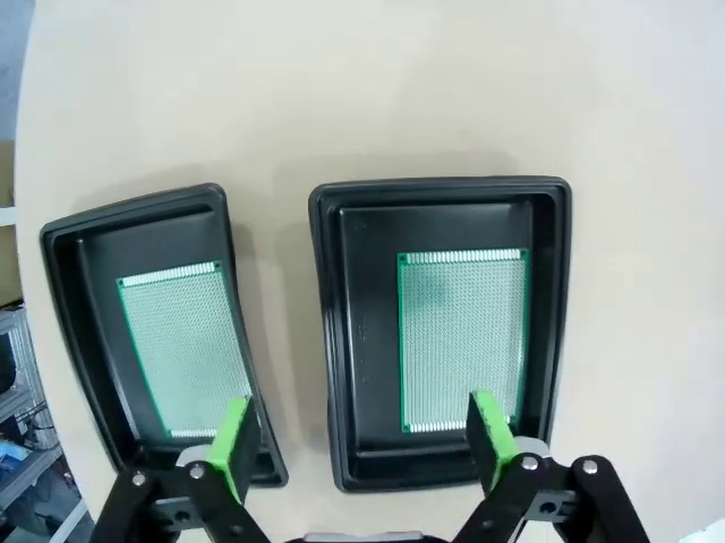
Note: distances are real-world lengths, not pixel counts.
Between pixel 432,249 and pixel 49,140, the distance is 276 millimeters.
The distance separating pixel 143,68 and pixel 457,364 is roughly 277 millimeters.
Between pixel 442,93 and pixel 457,364, the one that comes first in depth is pixel 442,93.
